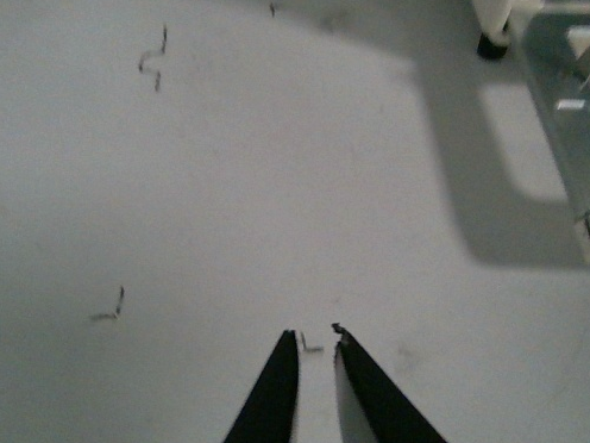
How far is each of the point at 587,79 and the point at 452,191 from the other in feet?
0.263

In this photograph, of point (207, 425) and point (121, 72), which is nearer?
point (207, 425)

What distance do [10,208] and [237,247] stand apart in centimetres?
12.1

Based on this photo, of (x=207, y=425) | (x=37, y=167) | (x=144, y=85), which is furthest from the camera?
(x=144, y=85)

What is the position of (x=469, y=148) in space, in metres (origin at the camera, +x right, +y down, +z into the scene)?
(0.095, -0.040, 0.268)

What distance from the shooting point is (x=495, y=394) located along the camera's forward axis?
188 millimetres

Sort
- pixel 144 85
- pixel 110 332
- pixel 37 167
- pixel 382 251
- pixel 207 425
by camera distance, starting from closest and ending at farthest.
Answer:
1. pixel 207 425
2. pixel 110 332
3. pixel 382 251
4. pixel 37 167
5. pixel 144 85

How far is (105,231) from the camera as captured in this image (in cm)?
22.9

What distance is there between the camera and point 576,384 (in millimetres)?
192

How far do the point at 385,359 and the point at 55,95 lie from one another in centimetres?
24.8

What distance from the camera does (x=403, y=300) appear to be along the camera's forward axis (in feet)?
0.695

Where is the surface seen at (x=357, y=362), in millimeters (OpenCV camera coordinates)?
(11, 26, 87)

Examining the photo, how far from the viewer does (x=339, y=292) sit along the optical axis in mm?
213

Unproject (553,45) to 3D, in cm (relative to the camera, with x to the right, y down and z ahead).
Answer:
(13.2, -9.0, 25.3)

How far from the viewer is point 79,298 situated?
8.13 inches

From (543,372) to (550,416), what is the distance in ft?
0.056

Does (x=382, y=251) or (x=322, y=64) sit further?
(x=322, y=64)

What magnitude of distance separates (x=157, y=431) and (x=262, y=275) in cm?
7.9

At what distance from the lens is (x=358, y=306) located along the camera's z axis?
21.0cm

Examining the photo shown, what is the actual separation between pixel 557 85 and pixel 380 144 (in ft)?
0.288

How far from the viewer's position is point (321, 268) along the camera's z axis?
22.1cm

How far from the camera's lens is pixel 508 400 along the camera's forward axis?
7.35 inches

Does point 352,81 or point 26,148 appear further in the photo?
point 352,81
